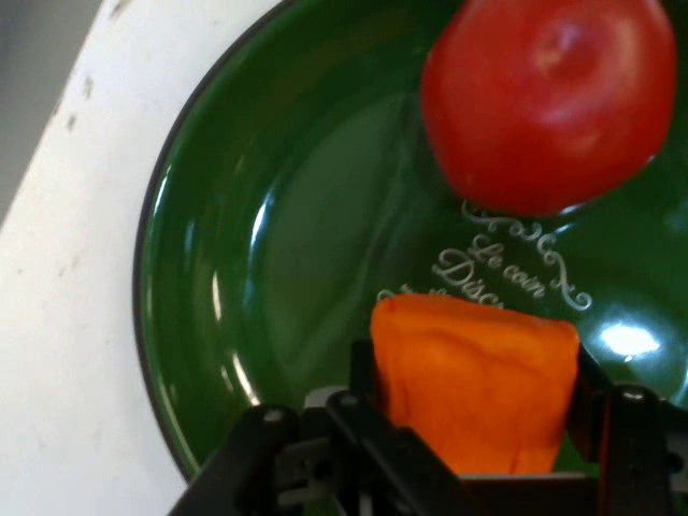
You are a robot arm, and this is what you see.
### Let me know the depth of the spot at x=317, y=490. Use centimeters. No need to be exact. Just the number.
13

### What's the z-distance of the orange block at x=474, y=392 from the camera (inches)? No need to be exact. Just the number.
6

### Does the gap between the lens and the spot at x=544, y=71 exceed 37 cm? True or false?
false

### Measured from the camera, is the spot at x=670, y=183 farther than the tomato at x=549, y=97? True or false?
true

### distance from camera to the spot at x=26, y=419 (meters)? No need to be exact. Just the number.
0.26

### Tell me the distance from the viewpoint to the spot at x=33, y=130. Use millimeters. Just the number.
276

